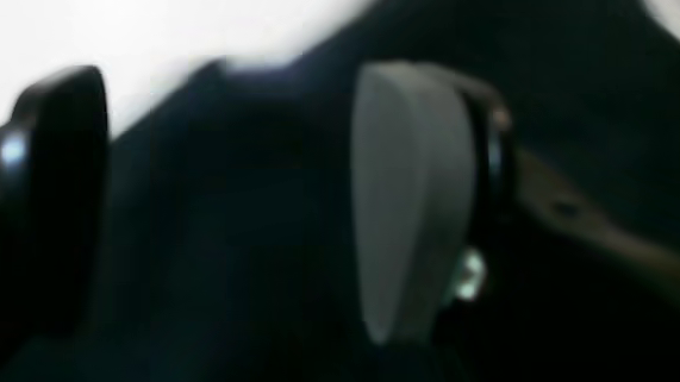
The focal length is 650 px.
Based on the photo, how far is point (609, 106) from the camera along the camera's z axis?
0.297 m

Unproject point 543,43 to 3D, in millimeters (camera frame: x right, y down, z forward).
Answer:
(89, -66, 301)

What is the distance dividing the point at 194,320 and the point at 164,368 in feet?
0.056

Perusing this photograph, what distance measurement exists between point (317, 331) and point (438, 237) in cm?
14.2

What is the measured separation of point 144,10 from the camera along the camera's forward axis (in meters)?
0.223

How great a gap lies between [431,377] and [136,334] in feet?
0.330

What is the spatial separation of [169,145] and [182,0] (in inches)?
2.30

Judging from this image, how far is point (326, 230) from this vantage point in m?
0.229

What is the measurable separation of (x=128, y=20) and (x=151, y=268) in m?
0.089

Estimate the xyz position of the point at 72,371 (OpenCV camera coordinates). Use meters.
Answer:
(-0.079, 0.054, 0.184)

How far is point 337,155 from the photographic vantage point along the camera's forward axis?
9.32 inches

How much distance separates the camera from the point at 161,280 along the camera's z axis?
0.203m

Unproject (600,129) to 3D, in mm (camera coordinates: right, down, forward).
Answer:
(105, -26, 285)

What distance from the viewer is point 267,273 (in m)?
0.218

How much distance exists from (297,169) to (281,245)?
2.8 cm

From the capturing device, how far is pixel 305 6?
0.822 ft

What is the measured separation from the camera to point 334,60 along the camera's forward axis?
248mm

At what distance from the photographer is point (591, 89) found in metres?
0.299
